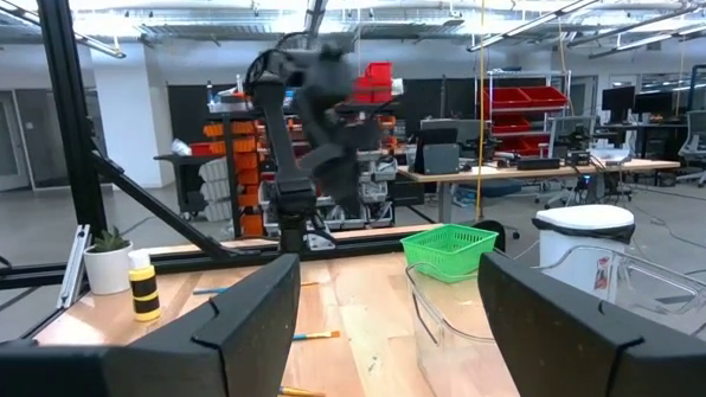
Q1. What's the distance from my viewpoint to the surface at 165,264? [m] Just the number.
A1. 0.722

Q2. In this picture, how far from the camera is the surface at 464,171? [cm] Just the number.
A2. 243.1

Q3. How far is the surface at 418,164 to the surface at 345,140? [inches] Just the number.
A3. 74.8

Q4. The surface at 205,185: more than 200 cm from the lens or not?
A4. Yes

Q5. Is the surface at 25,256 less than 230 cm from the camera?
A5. No

